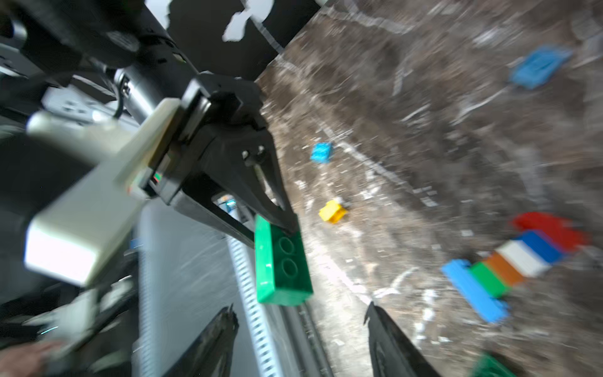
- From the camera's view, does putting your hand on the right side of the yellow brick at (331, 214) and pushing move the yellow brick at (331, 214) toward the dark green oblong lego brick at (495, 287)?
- No.
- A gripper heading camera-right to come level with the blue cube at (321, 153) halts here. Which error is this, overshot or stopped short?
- Stopped short.
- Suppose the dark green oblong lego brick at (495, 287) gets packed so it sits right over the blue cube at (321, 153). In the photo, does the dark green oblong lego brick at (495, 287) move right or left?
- Left.
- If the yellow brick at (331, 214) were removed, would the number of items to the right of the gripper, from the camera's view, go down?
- Yes.
